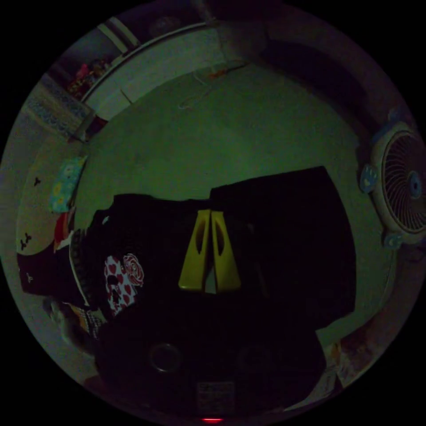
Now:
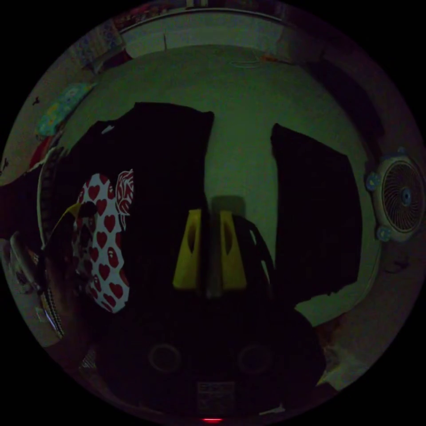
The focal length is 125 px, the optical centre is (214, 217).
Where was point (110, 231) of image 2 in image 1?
[129, 294]
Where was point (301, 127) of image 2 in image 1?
[248, 167]
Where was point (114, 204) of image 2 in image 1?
[127, 277]
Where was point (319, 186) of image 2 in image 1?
[268, 241]
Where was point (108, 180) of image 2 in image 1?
[118, 261]
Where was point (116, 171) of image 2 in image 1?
[121, 254]
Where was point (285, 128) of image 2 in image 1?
[222, 189]
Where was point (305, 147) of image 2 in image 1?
[248, 201]
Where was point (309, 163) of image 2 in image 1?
[252, 220]
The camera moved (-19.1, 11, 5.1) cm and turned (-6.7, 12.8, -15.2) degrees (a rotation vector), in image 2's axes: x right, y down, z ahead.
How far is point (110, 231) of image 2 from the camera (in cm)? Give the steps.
Match in image 1: (129, 294)
Lens distortion: too large to triangulate
Estimated depth ≈ 23.4 cm
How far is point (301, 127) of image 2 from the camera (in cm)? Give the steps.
Match in image 1: (248, 167)
Lens distortion: too large to triangulate
Estimated depth ≈ 24.8 cm
